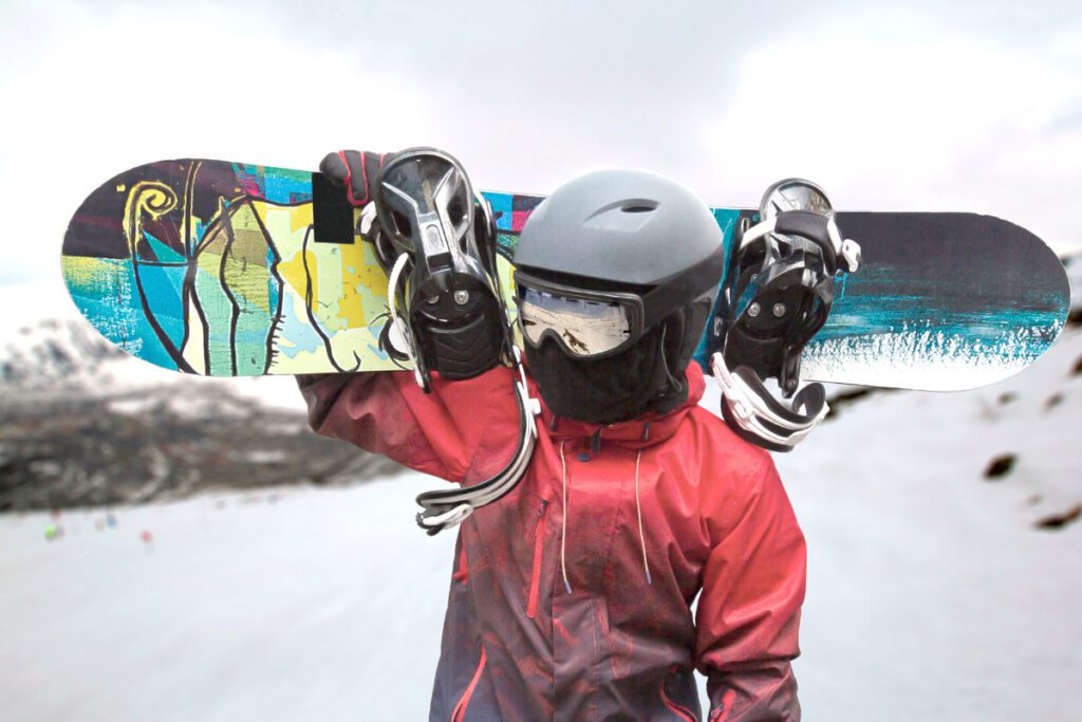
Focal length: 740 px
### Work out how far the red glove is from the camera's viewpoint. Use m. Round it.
It's about 1.05 m away.

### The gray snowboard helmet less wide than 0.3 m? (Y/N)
Y

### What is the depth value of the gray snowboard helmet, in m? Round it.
Maybe 0.90 m.

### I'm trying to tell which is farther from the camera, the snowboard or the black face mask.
The farther one is the snowboard.

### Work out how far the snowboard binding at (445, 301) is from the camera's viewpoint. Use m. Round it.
0.97 m, roughly.

